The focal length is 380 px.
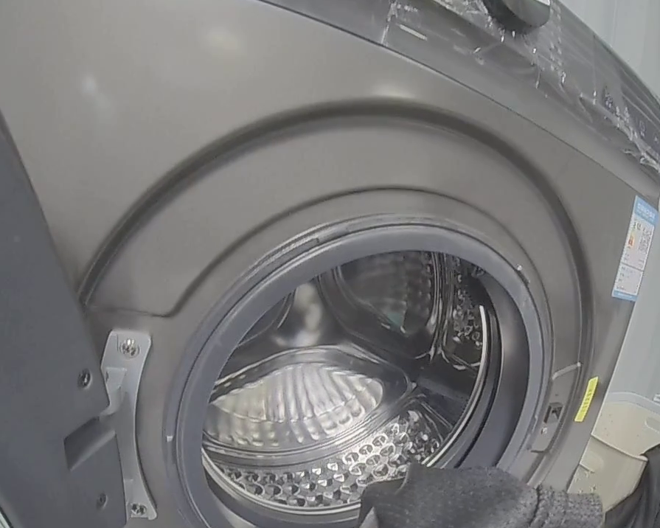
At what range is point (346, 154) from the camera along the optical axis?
0.230 meters

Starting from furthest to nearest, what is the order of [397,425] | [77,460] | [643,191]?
[397,425] > [643,191] > [77,460]

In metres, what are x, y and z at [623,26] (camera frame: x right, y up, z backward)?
(0.980, 0.874, -0.975)

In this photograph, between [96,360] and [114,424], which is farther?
[114,424]

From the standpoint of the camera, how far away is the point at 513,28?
0.223m

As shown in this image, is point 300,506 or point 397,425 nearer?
point 300,506

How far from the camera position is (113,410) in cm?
18.8

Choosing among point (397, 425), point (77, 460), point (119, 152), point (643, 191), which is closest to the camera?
point (77, 460)

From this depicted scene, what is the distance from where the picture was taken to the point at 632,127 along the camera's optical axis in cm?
28.7

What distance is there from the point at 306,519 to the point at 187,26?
410mm

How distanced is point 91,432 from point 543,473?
1.430 ft

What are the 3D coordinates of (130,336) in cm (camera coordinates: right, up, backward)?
(-11.3, -3.9, -20.7)

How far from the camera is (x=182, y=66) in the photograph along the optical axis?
18.4 centimetres

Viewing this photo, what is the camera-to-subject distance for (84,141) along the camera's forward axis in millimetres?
177

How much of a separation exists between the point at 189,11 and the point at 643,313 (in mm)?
1876

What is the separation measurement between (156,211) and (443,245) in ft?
0.586

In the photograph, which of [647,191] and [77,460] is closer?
[77,460]

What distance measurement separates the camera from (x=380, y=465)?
0.448 m

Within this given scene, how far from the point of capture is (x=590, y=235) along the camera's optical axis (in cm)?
30.4

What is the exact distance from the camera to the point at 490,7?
21.6 centimetres

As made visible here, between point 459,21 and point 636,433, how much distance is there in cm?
104.2

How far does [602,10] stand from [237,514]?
5.159ft

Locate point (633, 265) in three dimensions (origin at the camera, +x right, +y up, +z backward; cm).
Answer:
(33.0, 0.3, -33.8)
